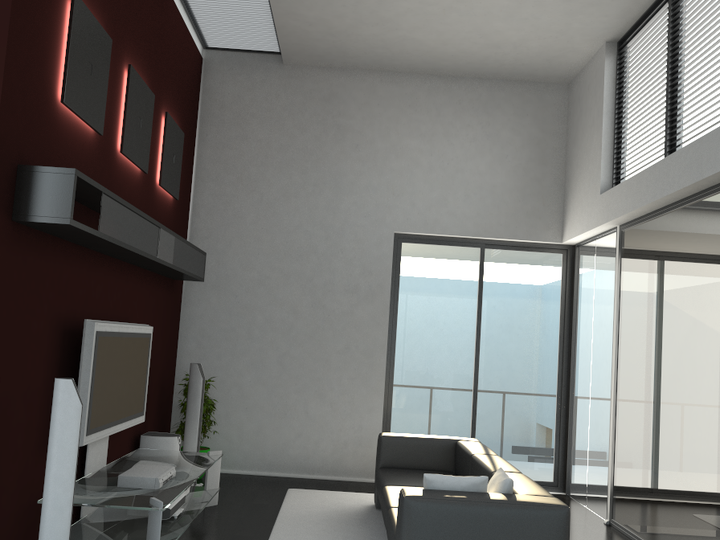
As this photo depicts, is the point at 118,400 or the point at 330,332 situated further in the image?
the point at 330,332

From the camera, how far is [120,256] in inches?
208

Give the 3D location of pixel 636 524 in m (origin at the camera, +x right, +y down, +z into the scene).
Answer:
(2.25, 2.07, 5.78)

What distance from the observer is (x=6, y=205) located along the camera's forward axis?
12.1 ft

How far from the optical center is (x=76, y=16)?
4287 millimetres

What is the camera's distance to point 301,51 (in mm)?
7594

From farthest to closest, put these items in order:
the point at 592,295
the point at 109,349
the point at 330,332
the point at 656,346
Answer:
the point at 330,332 > the point at 592,295 > the point at 656,346 > the point at 109,349

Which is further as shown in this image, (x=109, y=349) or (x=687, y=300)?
(x=687, y=300)

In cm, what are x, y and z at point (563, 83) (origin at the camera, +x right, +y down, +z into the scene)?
(228, -209, 801)

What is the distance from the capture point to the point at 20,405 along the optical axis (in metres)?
3.97

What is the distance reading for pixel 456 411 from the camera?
7.74 m

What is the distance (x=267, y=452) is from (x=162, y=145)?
3.36m

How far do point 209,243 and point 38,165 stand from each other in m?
3.76

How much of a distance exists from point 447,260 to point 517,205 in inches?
38.6

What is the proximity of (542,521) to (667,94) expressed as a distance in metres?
3.63

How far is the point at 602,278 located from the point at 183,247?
401 centimetres

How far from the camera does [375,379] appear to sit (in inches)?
301

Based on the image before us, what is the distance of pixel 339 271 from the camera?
306 inches

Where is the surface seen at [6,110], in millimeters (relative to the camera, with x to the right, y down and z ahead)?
(-1791, -809, 3618)

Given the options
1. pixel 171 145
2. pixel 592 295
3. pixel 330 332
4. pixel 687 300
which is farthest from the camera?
pixel 330 332

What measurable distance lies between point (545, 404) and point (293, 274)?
3.10m

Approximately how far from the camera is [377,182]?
7.88 meters

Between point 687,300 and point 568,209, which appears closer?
point 687,300
